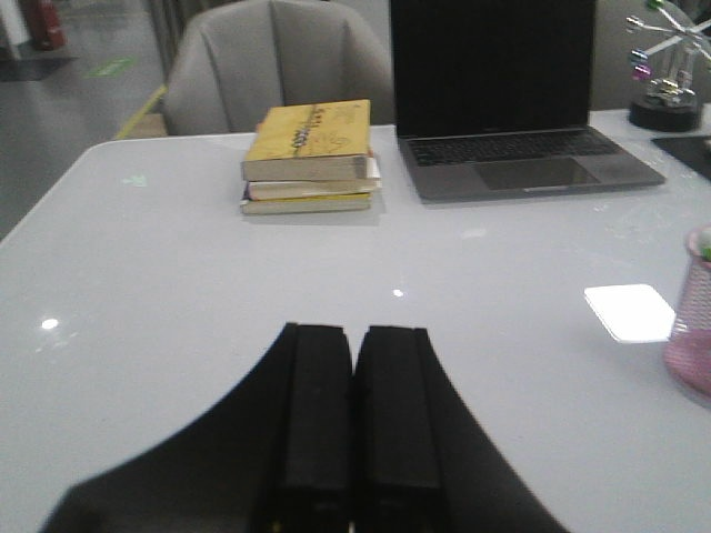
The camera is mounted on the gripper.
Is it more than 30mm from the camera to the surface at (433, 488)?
Yes

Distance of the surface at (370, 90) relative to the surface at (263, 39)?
245mm

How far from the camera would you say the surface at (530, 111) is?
823mm.

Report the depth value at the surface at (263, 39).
Looks like 1113mm.

